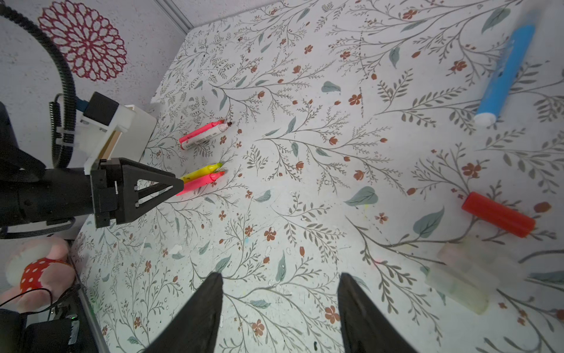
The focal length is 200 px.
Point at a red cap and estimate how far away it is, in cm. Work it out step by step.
Position in the image: (498, 215)
Edges: (494, 224), (503, 205)
Apparent size = sqrt((503 - 494)**2 + (224 - 205)**2) = 21 px
True size ~ 1.6 cm
Depth = focal length * true size / apparent size = 200 * 1.6 / 21 = 15.2 cm
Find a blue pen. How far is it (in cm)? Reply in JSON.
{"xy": [510, 61], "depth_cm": 18.3}
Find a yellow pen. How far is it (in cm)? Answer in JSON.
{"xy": [208, 169], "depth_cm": 34.4}
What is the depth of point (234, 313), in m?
0.24
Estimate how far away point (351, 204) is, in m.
0.22
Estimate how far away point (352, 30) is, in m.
0.31
